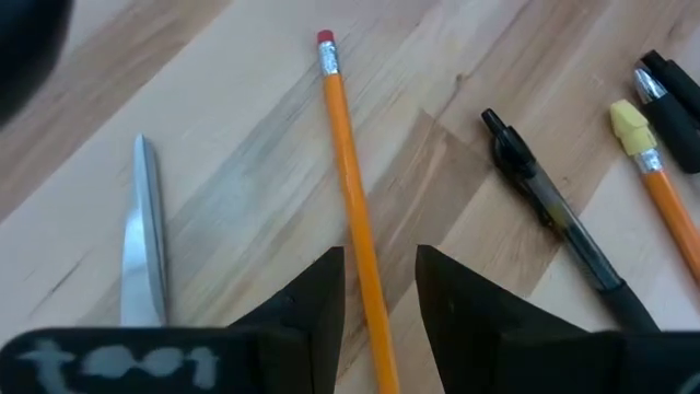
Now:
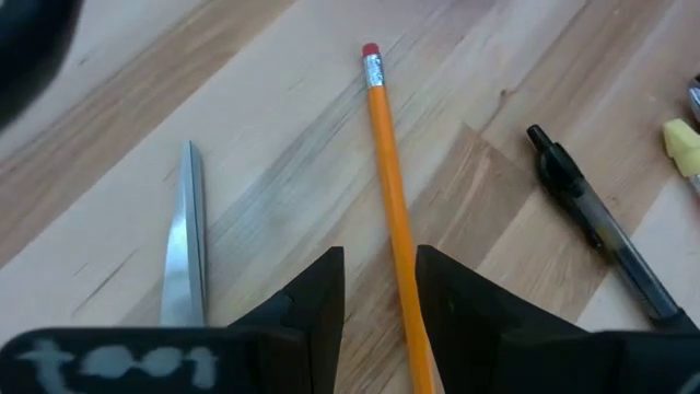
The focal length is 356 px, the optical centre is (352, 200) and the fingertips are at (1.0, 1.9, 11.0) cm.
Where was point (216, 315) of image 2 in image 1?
[178, 310]
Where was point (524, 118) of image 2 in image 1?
[479, 103]
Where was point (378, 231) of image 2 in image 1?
[337, 218]
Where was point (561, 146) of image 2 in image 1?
[514, 129]
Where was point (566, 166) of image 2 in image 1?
[519, 149]
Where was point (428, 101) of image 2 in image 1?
[384, 88]
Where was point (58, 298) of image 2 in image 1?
[14, 298]
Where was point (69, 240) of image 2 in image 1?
[21, 240]
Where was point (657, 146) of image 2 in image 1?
[605, 126]
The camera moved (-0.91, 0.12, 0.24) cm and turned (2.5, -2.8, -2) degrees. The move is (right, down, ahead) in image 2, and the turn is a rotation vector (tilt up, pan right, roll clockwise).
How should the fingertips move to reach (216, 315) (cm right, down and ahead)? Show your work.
Same point in image 1: (178, 310)
Lens distortion: small
Without the rotation = (178, 310) rotated by (-2.5, 2.8, 2) degrees = (193, 319)
Shift in x = 193 - 216 = -23 px
Pixels from centre = 193 - 352 = -159 px
Depth = (focal length * move right - pixels from centre * move ahead) / shift = (356 * (-0.91) - (-159) * 0.24) / (-23) = (-323.96 - (-38.16)) / (-23) = -285.8 / (-23) = 12.4 cm
Right of the camera = (x - centre x) * depth / focal length = (216 - 352) * 12.4 / 356 = -4.7 cm
Down from the camera = (y - centre y) * depth / focal length = (315 - 200) * 12.4 / 356 = 4.0 cm
From the fingertips = (right, down, depth) - fingertips = (-4.7, 4.0, 12.4) - (1.0, 1.9, 11.0) = (-5.7, 2.1, 1.4) cm
Between the fingers? no
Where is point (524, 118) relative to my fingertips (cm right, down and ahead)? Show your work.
Same point in image 1: (479, 103)
Lens distortion: small
Without the rotation = (479, 103) rotated by (-2.5, 2.8, 2) degrees = (501, 123)
Shift in x = 501 - 524 = -23 px
Pixels from centre = 501 - 352 = 149 px
Depth = (focal length * move right - pixels from centre * move ahead) / shift = (356 * (-0.91) - 149 * 0.24) / (-23) = (-323.96 - 35.76) / (-23) = -359.72 / (-23) = 15.6 cm
Right of the camera = (x - centre x) * depth / focal length = (524 - 352) * 15.6 / 356 = 7.5 cm
Down from the camera = (y - centre y) * depth / focal length = (118 - 200) * 15.6 / 356 = -3.6 cm
From the fingertips = (right, down, depth) - fingertips = (7.5, -3.6, 15.6) - (1.0, 1.9, 11.0) = (6.5, -5.5, 4.6) cm
Between the fingers? no
